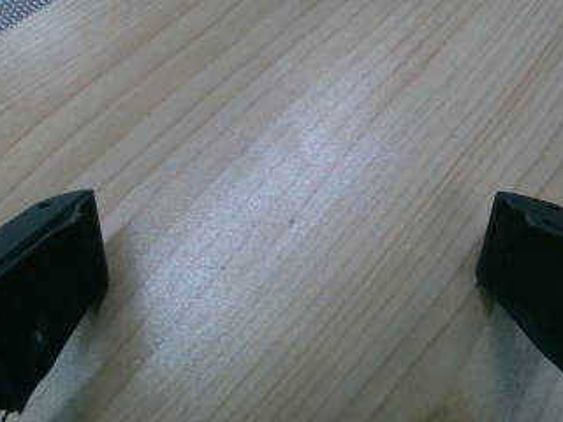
- depth of the wooden counter at (308, 176): 10.9 cm
- depth of the spot at pixel (389, 160): 11.2 cm
- far object the spot at pixel (509, 174) vs the spot at pixel (562, 261): The spot at pixel (509, 174)
- depth of the spot at pixel (178, 187): 10.6 cm
- the wooden counter at (308, 176) distance from the spot at pixel (509, 174): 5.8 cm
- depth reading for the spot at pixel (460, 243): 10.3 cm
